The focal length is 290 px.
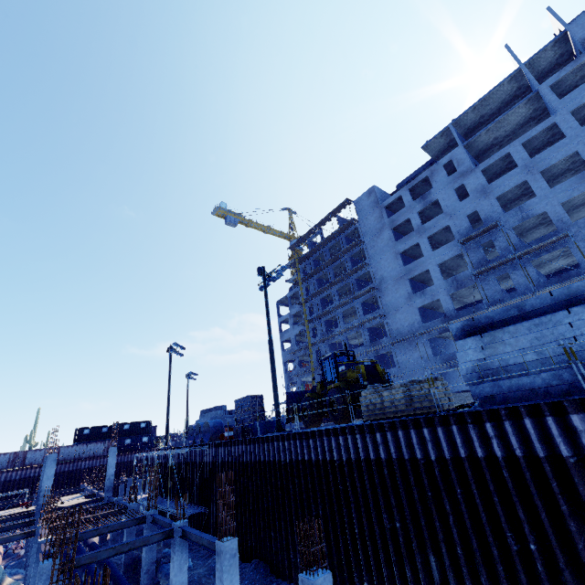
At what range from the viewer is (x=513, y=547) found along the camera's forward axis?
7719 mm

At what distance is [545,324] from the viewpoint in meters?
8.52

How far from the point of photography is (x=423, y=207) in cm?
3791

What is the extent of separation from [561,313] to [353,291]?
3665 centimetres

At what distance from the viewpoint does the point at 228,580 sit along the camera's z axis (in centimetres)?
1022

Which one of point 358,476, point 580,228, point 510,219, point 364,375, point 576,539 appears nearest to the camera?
point 576,539

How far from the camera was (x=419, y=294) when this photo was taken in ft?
119

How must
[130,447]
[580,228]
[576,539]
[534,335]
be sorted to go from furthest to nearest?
[130,447] > [580,228] > [534,335] > [576,539]

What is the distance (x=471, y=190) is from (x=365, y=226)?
14968mm

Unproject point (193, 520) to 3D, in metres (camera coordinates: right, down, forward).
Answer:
(-7.58, 17.42, 22.34)

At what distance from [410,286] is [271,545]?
102 feet

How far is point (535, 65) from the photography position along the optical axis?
3167 centimetres

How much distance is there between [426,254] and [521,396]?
3058cm

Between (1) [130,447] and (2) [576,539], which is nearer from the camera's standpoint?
(2) [576,539]

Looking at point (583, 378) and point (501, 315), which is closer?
point (583, 378)

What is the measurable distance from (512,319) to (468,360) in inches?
76.4

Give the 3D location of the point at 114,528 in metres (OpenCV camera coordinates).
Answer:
(-10.01, 13.30, 16.47)

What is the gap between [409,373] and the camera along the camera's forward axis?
116ft

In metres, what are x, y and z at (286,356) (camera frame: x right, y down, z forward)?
(-1.12, 12.14, 55.12)

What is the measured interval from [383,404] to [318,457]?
13.5 feet

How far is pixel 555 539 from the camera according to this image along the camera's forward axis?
714cm

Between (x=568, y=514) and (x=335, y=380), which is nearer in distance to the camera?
(x=568, y=514)

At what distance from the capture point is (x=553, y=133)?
30312 mm
